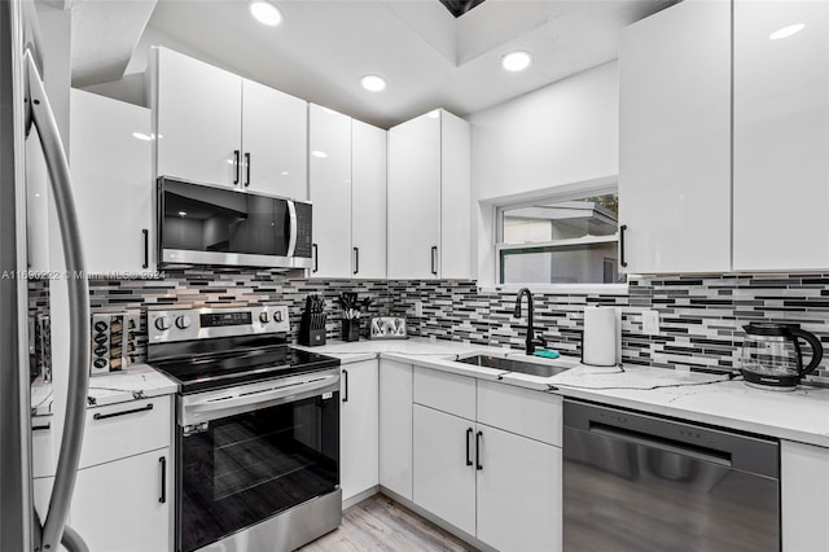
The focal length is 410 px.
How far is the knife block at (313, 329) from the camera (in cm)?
266.8
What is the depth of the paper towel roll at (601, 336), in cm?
204.9
